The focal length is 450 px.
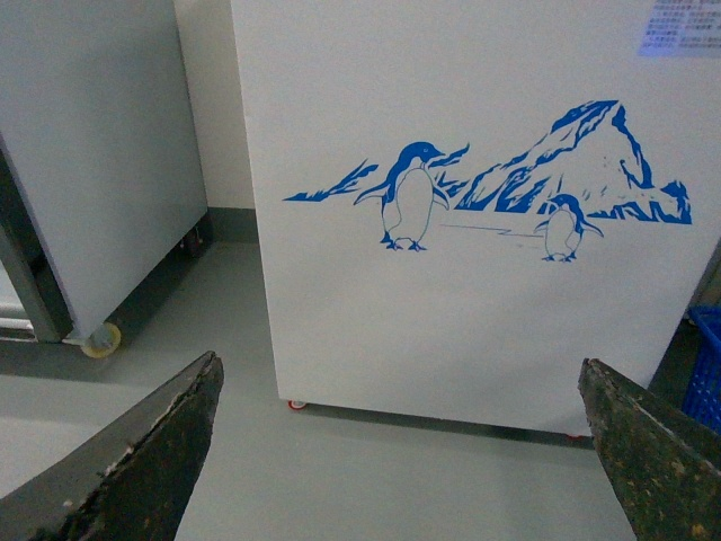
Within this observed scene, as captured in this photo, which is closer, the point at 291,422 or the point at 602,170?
the point at 602,170

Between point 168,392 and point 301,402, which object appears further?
point 301,402

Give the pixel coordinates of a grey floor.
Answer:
[338,472]

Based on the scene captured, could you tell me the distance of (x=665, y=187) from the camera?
0.439 m

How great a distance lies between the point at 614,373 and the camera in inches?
3.57

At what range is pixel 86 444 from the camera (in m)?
0.069

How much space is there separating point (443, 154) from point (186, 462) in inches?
16.66

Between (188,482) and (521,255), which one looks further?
(521,255)

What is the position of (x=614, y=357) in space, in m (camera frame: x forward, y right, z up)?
(0.551, 0.314, -0.100)

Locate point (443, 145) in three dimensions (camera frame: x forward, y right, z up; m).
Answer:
(0.453, 0.084, 0.132)

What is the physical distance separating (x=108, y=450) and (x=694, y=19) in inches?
19.83

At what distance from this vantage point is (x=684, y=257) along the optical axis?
0.472 metres

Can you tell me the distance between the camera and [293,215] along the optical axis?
52.1 cm

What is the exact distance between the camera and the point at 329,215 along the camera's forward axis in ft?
1.685

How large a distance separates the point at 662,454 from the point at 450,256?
445mm

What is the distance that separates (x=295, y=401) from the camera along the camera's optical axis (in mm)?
717

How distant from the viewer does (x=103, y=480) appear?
0.062 m

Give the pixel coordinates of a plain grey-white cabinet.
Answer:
(90, 147)

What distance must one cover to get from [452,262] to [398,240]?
6.7cm
